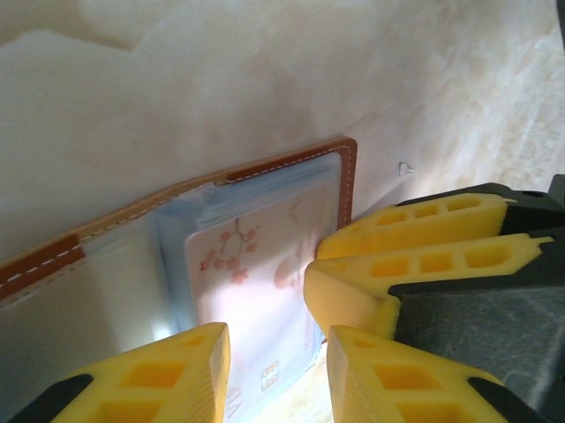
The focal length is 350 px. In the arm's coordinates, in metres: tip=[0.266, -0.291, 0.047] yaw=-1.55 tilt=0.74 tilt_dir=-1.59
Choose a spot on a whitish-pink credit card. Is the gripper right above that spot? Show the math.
Whitish-pink credit card: pixel (256, 264)
Where the gripper would land: (238, 305)
Offset right in the picture ≈ 0.007 m
Offset up in the picture ≈ 0.012 m
Picture right, in the arm's axes = (cos(yaw), sin(yaw)) = (cos(-1.55), sin(-1.55)) = (0.021, -1.000)
Picture up, in the arm's axes = (-sin(yaw), cos(yaw)) = (1.000, 0.021)
Move = offset right · picture right + offset up · picture up = 0.007 · (0.021, -1.000) + 0.012 · (1.000, 0.021) = (0.012, -0.007) m
Target = tip + move = (0.266, -0.291) + (0.012, -0.007) = (0.278, -0.298) m
Length of the move = √(0.012² + (-0.007)²) = 0.014 m
Lined up (within 0.02 m)? 0.014 < 0.02, so yes
